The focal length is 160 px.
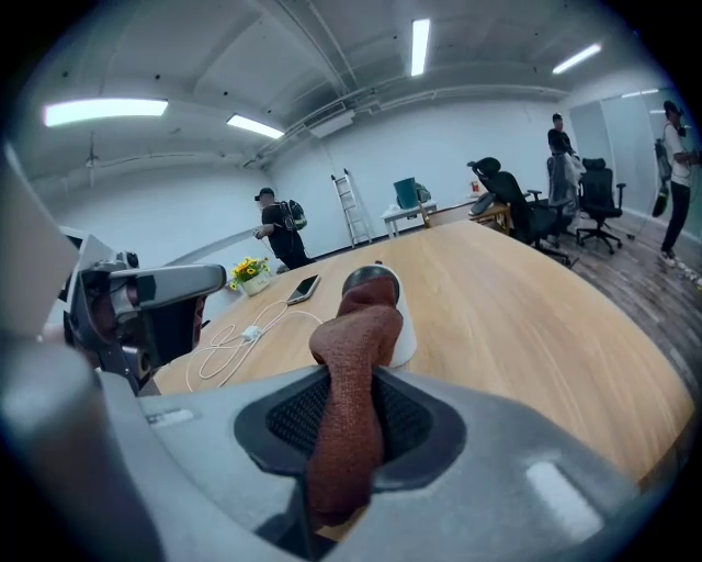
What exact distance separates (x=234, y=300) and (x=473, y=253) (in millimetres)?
3247

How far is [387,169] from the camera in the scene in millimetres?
3170

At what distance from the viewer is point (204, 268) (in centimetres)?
11.3

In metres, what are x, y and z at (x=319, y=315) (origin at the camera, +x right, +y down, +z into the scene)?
(-0.070, 0.069, 0.347)

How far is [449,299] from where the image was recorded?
0.790 feet

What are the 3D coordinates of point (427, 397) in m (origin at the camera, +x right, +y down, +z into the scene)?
(0.035, 0.054, 0.065)

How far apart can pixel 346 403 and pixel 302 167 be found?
4682mm

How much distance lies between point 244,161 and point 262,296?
4.12m

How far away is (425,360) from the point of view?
16.8cm

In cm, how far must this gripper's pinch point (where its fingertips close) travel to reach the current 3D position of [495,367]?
15.1

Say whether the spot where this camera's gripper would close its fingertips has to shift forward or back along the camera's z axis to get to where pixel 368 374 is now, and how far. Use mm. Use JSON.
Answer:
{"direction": "back", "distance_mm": 22}

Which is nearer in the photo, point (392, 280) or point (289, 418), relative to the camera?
point (289, 418)

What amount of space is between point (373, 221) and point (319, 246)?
1581 mm

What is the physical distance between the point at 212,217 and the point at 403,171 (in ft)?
12.82

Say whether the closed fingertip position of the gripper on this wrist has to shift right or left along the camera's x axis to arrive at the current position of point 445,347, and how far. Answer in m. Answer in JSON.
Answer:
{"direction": "right", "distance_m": 0.115}

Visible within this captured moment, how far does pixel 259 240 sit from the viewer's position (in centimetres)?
335.8

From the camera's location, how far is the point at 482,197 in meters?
1.01

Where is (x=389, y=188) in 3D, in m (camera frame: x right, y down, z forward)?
(0.826, -2.108, 3.347)

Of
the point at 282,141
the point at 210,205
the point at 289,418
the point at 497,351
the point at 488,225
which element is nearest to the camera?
the point at 289,418

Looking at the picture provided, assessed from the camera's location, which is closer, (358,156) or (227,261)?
(227,261)

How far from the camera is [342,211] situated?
3.77 metres

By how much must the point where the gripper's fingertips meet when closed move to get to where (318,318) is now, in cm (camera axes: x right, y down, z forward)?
(-6.4, 2.2, 23.1)

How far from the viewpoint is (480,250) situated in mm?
330

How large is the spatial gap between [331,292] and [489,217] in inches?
63.65

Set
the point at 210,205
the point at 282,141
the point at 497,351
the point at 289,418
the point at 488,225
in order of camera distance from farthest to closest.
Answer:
the point at 282,141 → the point at 210,205 → the point at 488,225 → the point at 497,351 → the point at 289,418

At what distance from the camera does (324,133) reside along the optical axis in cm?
278.4
